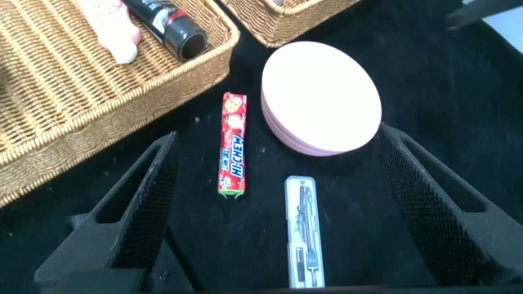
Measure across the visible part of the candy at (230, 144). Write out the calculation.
Actual span ≈ 2.5 cm
Edges: (221, 144), (243, 145)
Span in the image = sqrt((243 - 221)^2 + (145 - 144)^2) = 22 px
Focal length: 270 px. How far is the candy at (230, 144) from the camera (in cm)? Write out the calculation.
Distance = focal length * actual span / span in the image = 270 * 2.5 / 22 = 30.7 cm
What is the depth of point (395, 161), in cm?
10.0
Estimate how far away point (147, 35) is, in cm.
34.8
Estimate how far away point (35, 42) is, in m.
0.307
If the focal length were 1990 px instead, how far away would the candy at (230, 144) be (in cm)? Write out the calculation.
Distance = focal length * actual span / span in the image = 1990 * 2.5 / 22 = 226.1 cm
